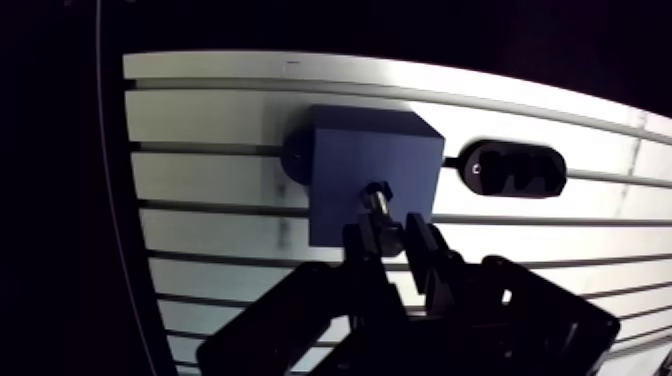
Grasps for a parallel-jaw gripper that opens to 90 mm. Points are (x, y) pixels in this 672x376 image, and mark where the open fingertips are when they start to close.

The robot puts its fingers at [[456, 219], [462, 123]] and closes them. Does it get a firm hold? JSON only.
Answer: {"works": false, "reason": "misses"}

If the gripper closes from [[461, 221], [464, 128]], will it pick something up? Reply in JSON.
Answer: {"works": false, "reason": "slips"}

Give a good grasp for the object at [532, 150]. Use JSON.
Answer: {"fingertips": [[512, 201], [520, 140]]}

